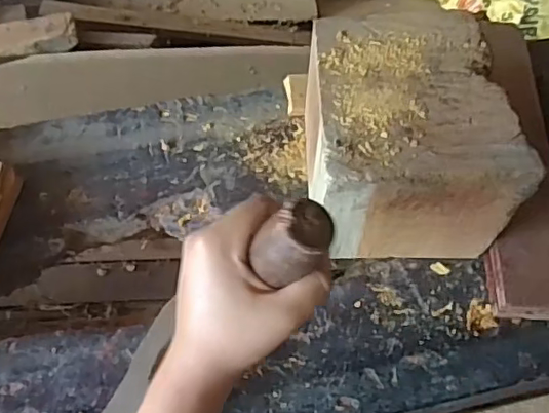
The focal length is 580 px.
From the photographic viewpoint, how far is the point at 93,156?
2.079 feet

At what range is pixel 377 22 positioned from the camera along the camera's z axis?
543 millimetres

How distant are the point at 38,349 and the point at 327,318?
10.55 inches

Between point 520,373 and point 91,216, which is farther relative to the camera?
point 91,216

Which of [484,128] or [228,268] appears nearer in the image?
[228,268]

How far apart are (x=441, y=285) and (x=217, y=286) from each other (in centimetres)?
32.6

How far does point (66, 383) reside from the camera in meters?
0.503

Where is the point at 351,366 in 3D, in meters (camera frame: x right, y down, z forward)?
(0.070, 0.145, 0.518)

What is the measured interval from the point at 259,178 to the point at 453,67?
8.82 inches

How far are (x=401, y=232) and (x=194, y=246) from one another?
27.2cm

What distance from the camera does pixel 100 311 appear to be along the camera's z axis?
1008 millimetres

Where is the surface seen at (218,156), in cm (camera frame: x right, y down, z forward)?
(-6.2, -5.4, 63.6)

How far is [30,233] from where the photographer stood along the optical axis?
0.591m

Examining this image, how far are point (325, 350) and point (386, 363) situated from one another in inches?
2.18

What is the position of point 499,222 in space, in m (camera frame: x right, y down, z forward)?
(0.199, 0.015, 0.516)

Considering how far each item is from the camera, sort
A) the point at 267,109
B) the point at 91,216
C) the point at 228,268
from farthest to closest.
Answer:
the point at 267,109 > the point at 91,216 > the point at 228,268

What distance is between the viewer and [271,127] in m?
0.658

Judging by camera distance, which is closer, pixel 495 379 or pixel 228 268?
pixel 228 268

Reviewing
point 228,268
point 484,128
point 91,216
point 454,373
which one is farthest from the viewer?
point 91,216

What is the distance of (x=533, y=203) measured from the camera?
570 millimetres

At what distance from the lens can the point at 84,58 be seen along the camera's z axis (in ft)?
3.304

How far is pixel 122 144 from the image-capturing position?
2.111 feet

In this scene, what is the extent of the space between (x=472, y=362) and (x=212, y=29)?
3.226 ft
